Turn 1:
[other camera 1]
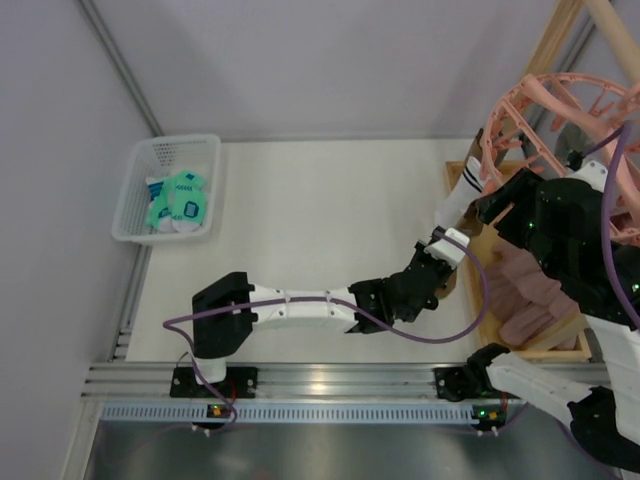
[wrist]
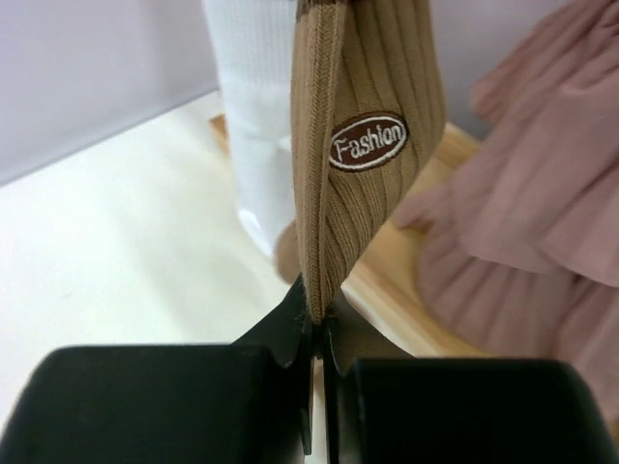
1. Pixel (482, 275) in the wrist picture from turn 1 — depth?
around 355 mm
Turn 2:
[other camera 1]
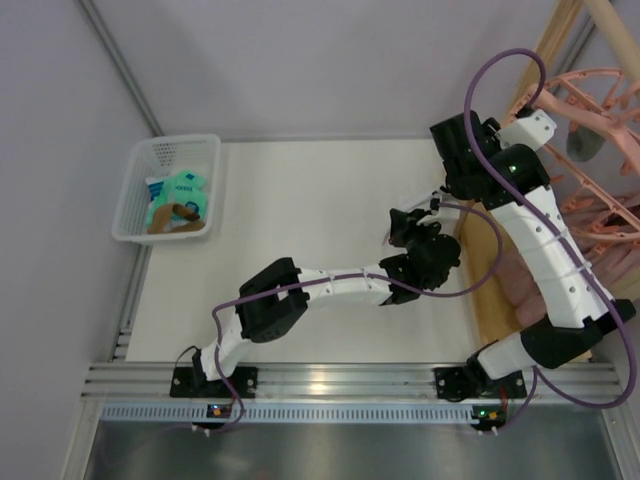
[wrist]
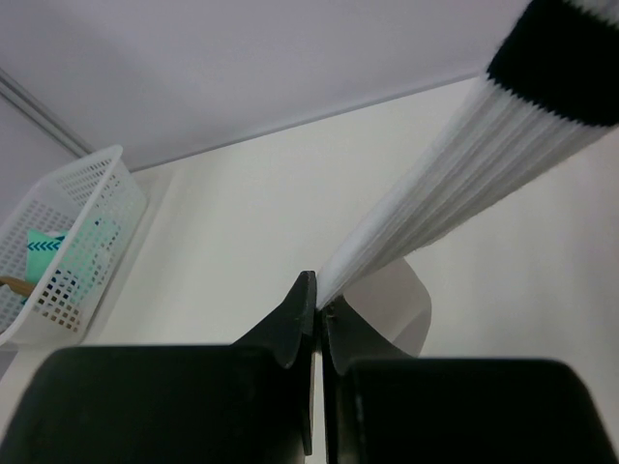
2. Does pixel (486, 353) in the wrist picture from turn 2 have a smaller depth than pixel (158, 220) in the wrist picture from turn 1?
yep
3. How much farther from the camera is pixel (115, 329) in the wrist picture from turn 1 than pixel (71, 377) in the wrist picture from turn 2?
367 mm
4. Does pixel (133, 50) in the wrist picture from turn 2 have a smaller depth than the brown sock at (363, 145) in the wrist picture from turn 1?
nope
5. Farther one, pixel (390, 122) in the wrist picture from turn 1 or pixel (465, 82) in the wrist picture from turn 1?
pixel (465, 82) in the wrist picture from turn 1
